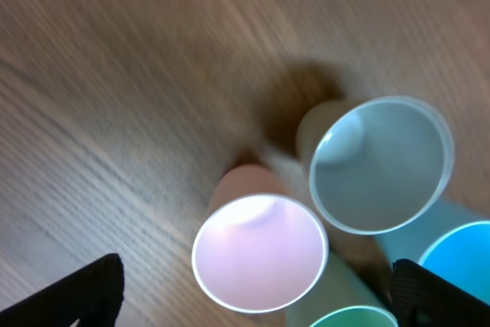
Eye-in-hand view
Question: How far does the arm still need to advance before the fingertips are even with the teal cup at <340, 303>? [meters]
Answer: 0.057 meters

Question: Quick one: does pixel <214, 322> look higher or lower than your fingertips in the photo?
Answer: lower

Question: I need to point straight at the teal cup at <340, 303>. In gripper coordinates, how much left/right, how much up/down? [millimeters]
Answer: 52 millimeters right / 89 millimeters down

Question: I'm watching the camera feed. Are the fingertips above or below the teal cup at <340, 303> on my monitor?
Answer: above

